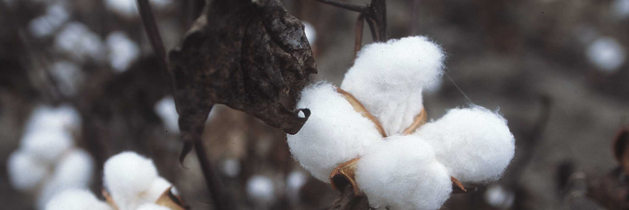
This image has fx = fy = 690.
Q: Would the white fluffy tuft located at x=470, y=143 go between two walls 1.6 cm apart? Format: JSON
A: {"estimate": false}
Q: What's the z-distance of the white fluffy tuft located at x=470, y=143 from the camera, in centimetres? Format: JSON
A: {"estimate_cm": 27.2}
